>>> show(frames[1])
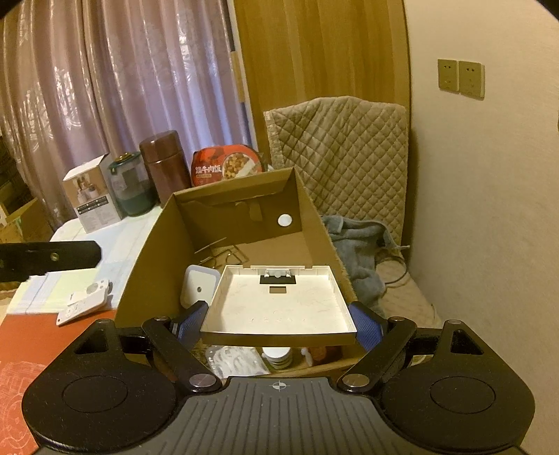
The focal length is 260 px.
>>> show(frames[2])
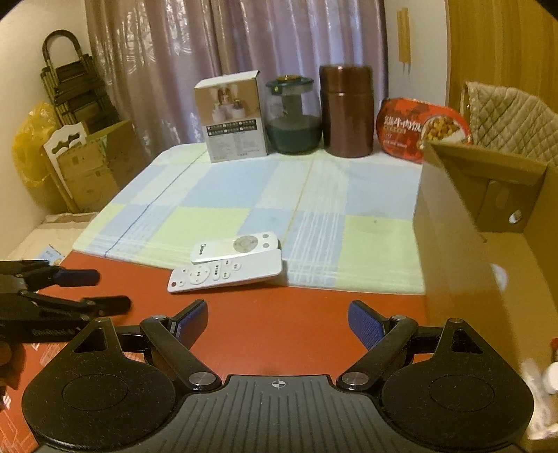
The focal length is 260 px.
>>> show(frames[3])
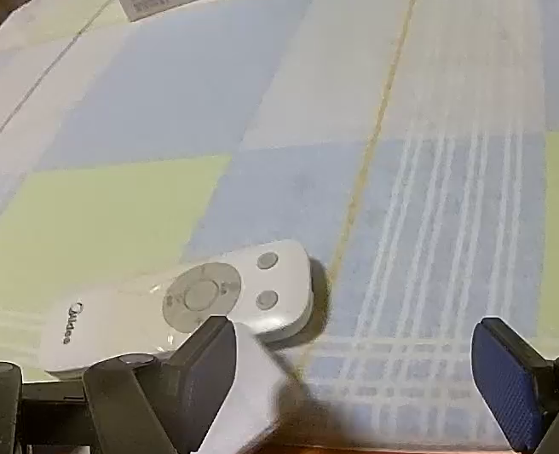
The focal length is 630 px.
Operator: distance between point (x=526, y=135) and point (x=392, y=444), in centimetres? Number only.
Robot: 13.8
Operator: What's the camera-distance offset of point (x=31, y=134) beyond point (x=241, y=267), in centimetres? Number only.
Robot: 17.3
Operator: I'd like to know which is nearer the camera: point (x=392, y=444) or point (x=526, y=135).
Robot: point (x=392, y=444)
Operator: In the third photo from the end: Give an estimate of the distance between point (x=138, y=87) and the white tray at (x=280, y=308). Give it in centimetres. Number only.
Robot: 160.8
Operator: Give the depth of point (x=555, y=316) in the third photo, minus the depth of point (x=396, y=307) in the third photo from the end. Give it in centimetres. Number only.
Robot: -48.9
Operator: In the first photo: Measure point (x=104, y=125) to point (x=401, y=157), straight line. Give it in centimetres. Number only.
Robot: 153.1
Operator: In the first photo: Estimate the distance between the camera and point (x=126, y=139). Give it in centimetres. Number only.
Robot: 130.8
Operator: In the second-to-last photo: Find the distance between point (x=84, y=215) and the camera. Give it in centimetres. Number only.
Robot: 102.6
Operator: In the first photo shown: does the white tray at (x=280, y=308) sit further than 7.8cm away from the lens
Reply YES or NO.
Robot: YES
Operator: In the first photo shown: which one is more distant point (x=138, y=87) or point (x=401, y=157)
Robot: point (x=138, y=87)
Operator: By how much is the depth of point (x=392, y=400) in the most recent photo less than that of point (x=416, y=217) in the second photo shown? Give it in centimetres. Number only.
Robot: 12.1
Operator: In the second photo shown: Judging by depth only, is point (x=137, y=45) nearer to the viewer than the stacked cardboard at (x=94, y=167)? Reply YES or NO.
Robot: NO
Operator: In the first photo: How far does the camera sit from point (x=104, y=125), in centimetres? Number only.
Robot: 117.7
